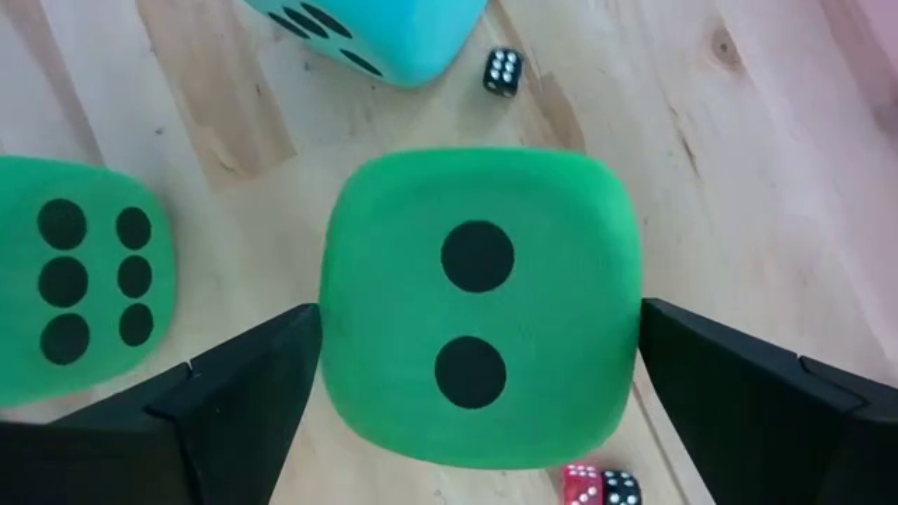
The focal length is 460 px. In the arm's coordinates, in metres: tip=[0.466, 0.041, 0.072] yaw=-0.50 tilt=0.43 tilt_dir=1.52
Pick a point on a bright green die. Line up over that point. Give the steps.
Bright green die: pixel (477, 303)
Spot straight below the gripper: (492, 329)
Error right in the image ≈ -0.003 m
Error up in the image ≈ 0.006 m
Image right, in the arm's axes = (cos(yaw), sin(yaw)) = (cos(-0.50), sin(-0.50)) = (0.878, -0.479)
Image up, in the arm's axes = (-sin(yaw), cos(yaw)) = (0.479, 0.878)
Move = error right · image right + error up · image up = -0.003 · (0.878, -0.479) + 0.006 · (0.479, 0.878) = (0.000, 0.007) m
Goal = tip + move = (0.466, 0.041) + (0.000, 0.007) = (0.466, 0.048) m
Distance to move = √(0.000² + 0.007²) = 0.007 m
Lined up before moving (within 0.02 m)? 0.007 < 0.02, so yes
